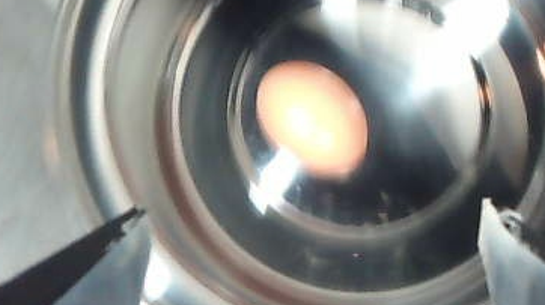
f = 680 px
Q: I'm curious how wide the small brown-orange egg seen at [310, 114] is.
A: 6.5 cm
